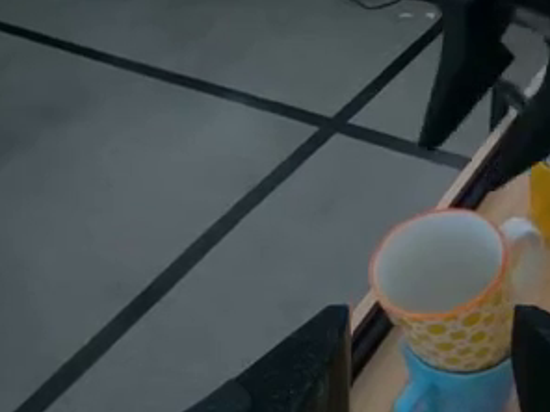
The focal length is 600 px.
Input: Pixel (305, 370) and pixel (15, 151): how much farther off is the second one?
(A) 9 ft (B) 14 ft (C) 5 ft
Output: A
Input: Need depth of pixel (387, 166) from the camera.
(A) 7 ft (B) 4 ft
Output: A
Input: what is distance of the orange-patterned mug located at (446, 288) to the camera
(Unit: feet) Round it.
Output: 1 ft
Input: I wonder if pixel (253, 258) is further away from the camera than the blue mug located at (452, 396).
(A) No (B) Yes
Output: B
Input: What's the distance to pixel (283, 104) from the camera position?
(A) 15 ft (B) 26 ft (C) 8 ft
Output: C
